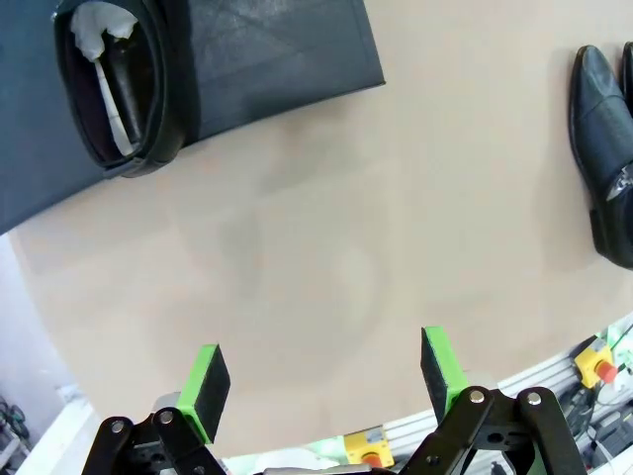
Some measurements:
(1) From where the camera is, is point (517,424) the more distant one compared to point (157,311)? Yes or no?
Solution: No
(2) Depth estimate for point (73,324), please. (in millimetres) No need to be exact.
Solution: 371
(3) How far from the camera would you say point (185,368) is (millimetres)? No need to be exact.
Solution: 391
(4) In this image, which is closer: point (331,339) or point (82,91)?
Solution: point (82,91)
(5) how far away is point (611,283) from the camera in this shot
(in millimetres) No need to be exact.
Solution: 393
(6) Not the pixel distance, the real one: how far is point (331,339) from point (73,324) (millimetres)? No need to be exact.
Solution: 325
